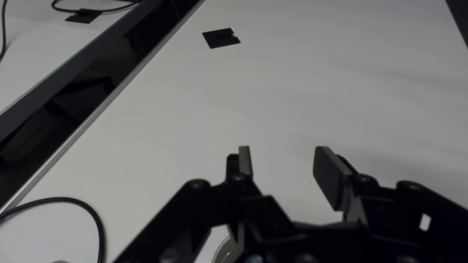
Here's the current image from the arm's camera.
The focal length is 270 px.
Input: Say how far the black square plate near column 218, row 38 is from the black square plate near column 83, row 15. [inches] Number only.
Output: 13.9
